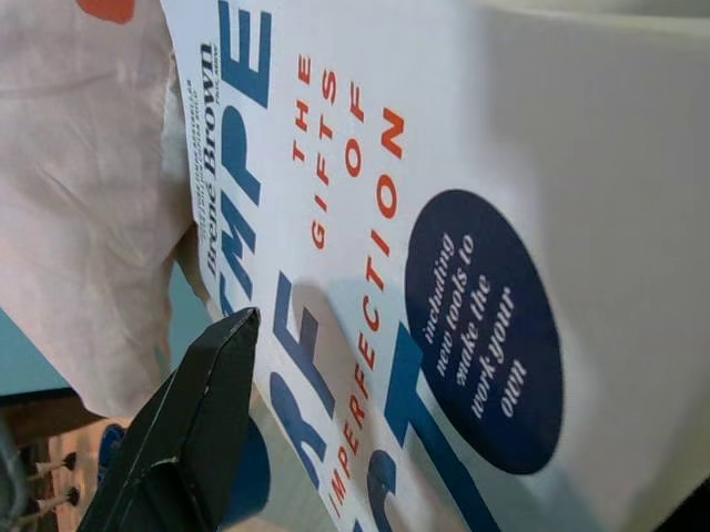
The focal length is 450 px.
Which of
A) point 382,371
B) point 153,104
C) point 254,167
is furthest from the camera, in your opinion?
point 153,104

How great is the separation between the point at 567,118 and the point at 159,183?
21.7 cm

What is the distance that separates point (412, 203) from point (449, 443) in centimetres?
4.4

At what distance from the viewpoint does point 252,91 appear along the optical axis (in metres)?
0.124

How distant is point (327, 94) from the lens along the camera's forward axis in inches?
3.49

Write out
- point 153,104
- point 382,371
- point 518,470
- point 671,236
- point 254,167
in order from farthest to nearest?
point 153,104 > point 254,167 > point 382,371 > point 518,470 > point 671,236

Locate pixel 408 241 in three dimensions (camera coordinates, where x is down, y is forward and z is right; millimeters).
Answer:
(-3, 76, 9)

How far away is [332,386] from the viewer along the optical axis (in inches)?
4.78

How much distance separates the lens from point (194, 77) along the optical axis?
0.558 feet

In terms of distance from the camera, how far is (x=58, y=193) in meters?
0.207

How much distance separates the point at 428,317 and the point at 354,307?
0.027 meters

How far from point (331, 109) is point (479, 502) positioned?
3.07 inches

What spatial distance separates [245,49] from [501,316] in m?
0.102

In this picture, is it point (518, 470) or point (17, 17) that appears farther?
point (17, 17)

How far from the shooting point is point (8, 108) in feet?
0.628

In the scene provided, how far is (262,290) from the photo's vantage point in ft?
0.502

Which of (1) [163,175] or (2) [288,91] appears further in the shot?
(1) [163,175]

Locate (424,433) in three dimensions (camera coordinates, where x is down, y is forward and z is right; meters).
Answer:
(0.034, 0.087, 0.014)

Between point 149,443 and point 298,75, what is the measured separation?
78 millimetres

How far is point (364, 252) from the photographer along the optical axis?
90 millimetres

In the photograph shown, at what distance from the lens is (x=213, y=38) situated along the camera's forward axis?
0.141m

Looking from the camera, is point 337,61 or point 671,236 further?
point 337,61

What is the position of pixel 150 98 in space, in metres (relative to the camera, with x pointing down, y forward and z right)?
(-0.077, 0.210, -0.097)
